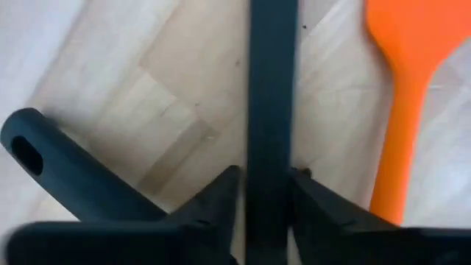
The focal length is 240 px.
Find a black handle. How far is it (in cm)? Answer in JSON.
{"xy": [271, 110], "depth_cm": 8.5}
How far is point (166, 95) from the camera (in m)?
0.09
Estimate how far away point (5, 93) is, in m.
0.09
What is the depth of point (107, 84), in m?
0.09
